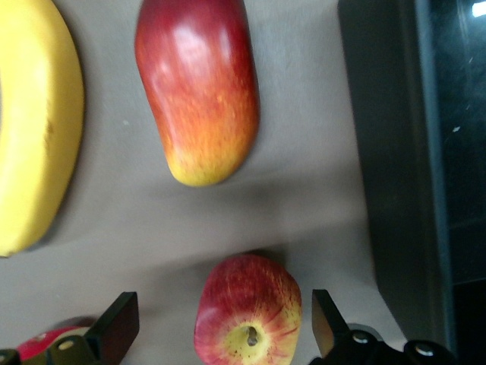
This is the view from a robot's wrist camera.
Input: Looking at the picture, would you say the apple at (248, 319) is left or right of the banana?
1) left
2) right
Output: 2
Input: In the image, is the banana down or up with respect to the apple?
1) down
2) up
Output: 2
